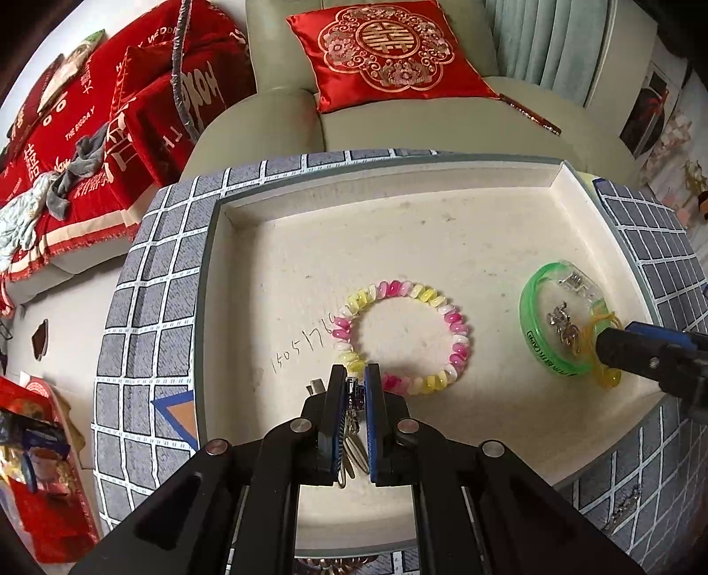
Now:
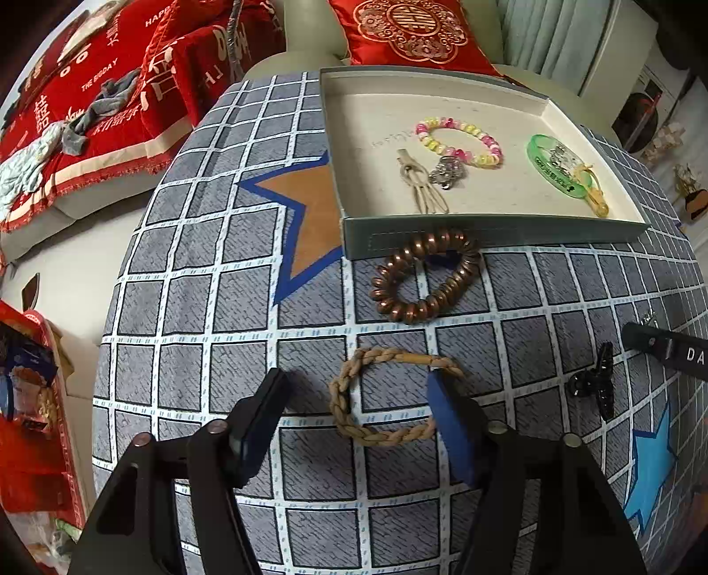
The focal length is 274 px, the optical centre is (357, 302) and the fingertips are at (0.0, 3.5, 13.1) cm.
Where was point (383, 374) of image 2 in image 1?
out of view
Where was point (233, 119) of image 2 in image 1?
[149, 268]
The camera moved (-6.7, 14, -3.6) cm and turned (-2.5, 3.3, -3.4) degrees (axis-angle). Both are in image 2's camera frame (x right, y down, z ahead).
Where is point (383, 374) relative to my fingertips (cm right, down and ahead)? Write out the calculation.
In image 1: out of view, so can't triangulate
Depth by eye ~ 12.5 cm
Right of the camera ~ 1.3 cm
Down from the camera ~ 3.4 cm
From the fingertips = (right, down, depth) - fingertips = (1.3, 3.4, 12.5) - (0.0, 3.5, 13.1) = (1.3, -0.1, -0.6) cm
Would the fingertips close on that exact spot? yes
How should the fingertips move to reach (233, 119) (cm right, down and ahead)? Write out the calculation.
In image 1: (149, 268)
Lens distortion: too large to triangulate
Depth by eye ~ 21.3 cm
Right of the camera ~ -12.7 cm
Down from the camera ~ -18.9 cm
From the fingertips = (right, down, depth) - fingertips = (-12.7, -18.9, 21.3) - (0.0, 3.5, 13.1) = (-12.7, -22.4, 8.2) cm
Would the fingertips close on that exact spot? no
